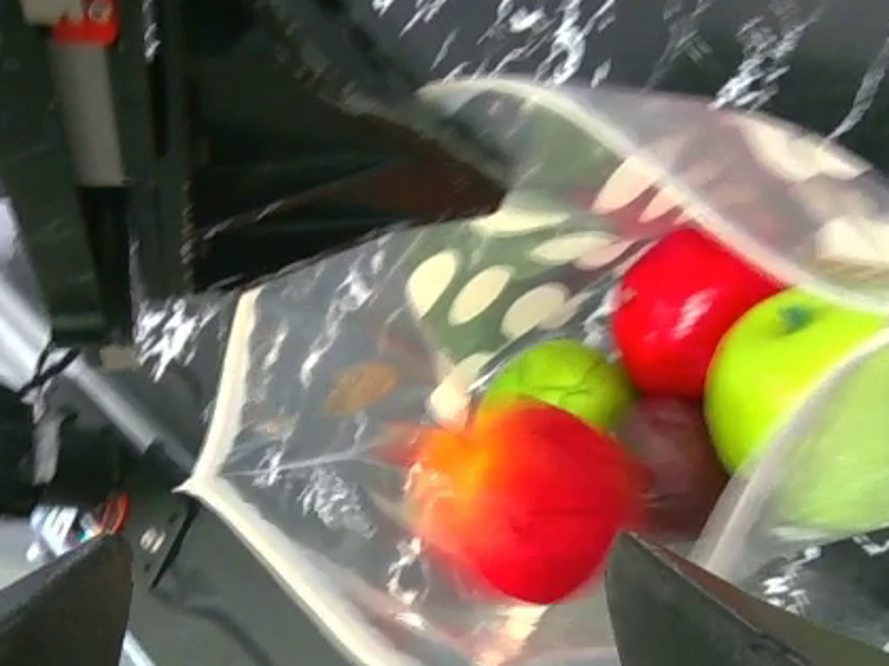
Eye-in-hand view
**What is the distance between the camera and the green apple at [597, 401]?**
I'd estimate 31.2 centimeters.

**If I wanted my jaws lined up with the green apple at [597, 401], how far would I slide sideways?**
About 8.5 centimeters to the right.

